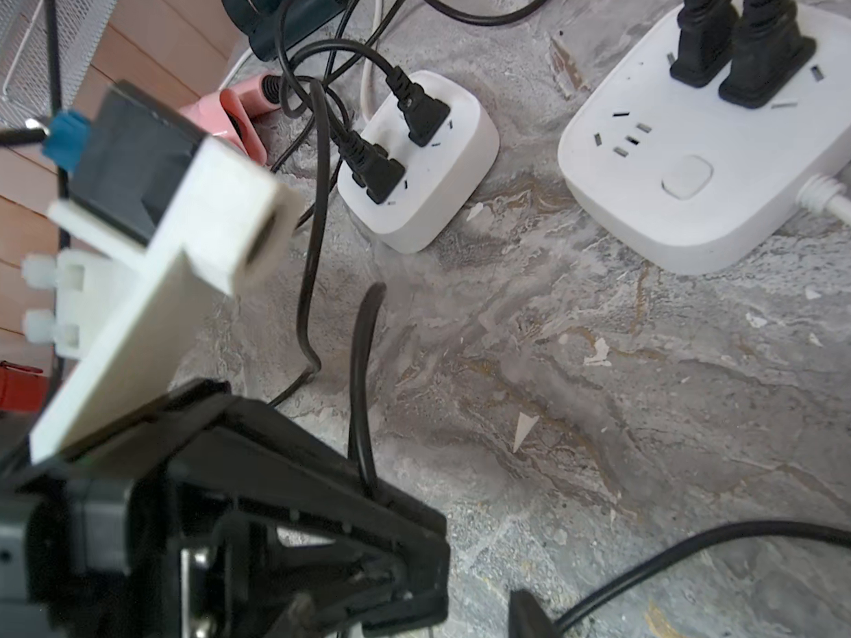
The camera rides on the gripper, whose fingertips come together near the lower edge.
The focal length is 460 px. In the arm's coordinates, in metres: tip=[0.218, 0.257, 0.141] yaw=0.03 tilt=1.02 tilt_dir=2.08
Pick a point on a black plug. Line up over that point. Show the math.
Black plug: pixel (773, 50)
Where the gripper would land: (601, 592)
Offset right in the picture: about 0.098 m
Offset up in the picture: about 0.170 m
Picture right, in the arm's axes = (cos(yaw), sin(yaw)) = (cos(0.03), sin(0.03)) = (1.000, 0.030)
Picture up, in the arm's axes = (-sin(yaw), cos(yaw)) = (-0.030, 1.000)
Move = offset right * picture right + offset up * picture up = 0.098 * (1.000, 0.030) + 0.170 * (-0.030, 1.000) = (0.093, 0.173) m
Target = tip + move = (0.218, 0.257) + (0.093, 0.173) = (0.311, 0.430) m
Distance to move = sqrt(0.093^2 + 0.173^2) = 0.196 m
Lined up to begin with (within 0.02 m)? 0.196 >= 0.02, so no
